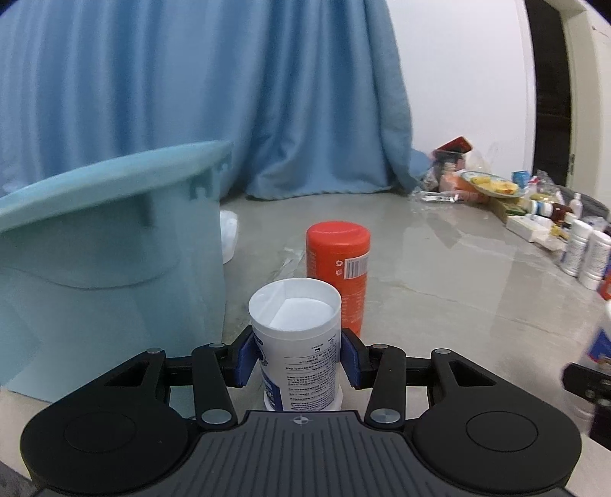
- viewer distance to point (203, 385): 7.5 cm
- viewer distance to point (345, 218): 57.2 cm
- viewer distance to point (266, 275): 37.4 cm
- viewer distance to point (452, 377): 7.4 cm
- viewer distance to point (203, 108): 60.8 cm
- viewer distance to point (440, 197): 68.8 cm
- point (477, 225) depth: 54.0 cm
- point (203, 108) to point (452, 377) straight line: 74.4 cm
